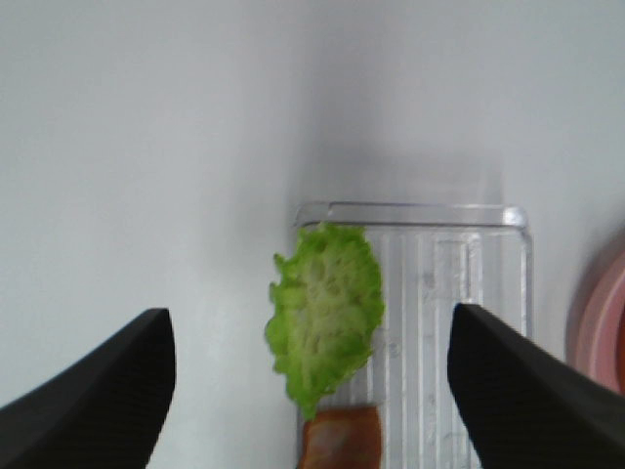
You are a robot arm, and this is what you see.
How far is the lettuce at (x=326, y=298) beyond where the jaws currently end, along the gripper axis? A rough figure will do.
About 0.15 metres.
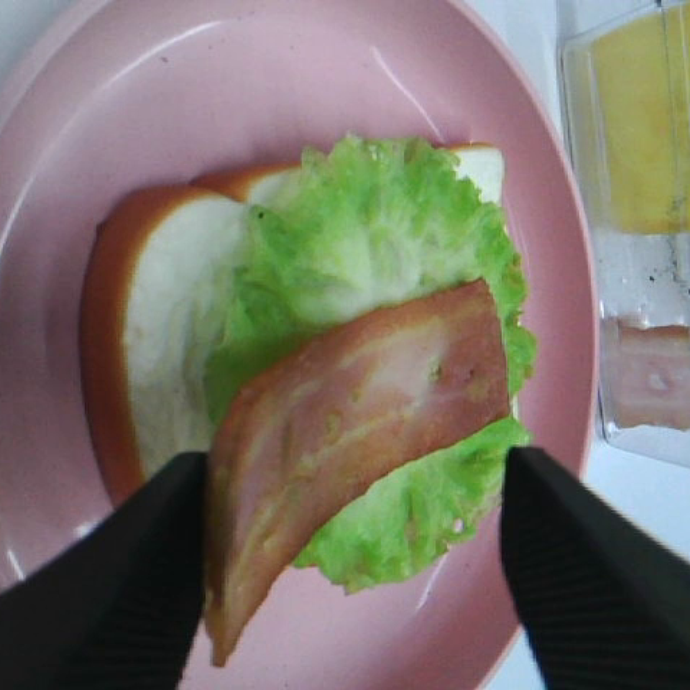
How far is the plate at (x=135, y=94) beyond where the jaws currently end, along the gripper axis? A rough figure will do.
About 0.06 metres.
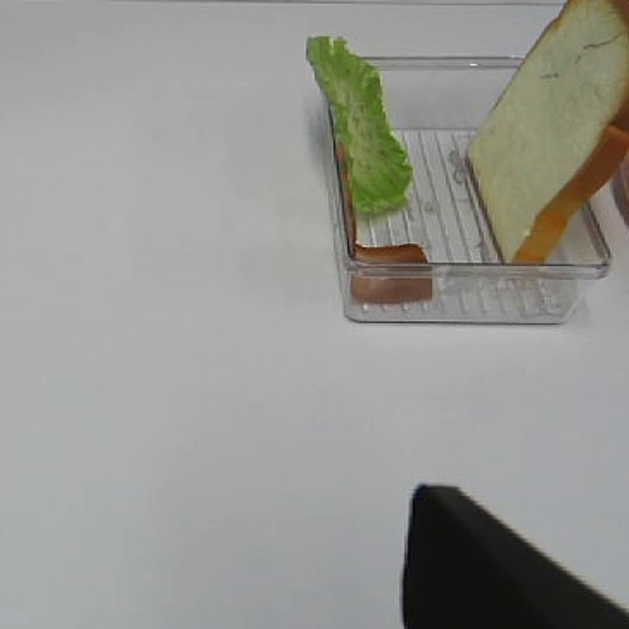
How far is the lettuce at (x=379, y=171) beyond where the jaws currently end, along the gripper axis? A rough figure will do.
About 0.42 metres.
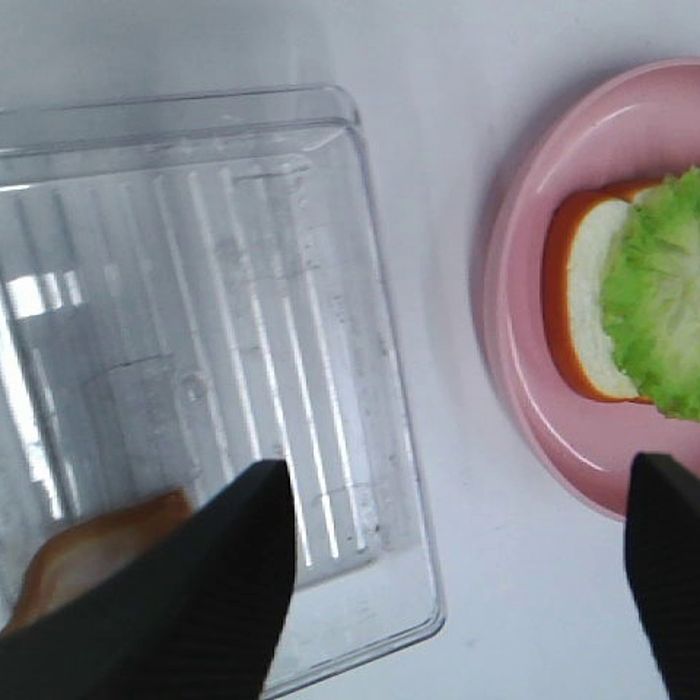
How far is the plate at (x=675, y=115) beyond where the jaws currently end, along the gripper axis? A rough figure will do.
About 0.24 metres.
